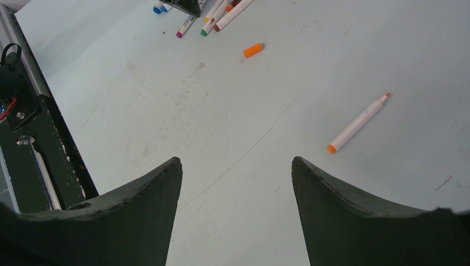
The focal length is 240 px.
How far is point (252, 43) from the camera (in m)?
0.397
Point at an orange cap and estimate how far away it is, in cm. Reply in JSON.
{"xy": [255, 49], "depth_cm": 38.5}
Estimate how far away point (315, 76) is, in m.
0.353
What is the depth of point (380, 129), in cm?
31.0
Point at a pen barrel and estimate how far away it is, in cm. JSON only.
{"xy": [351, 129], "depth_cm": 31.4}
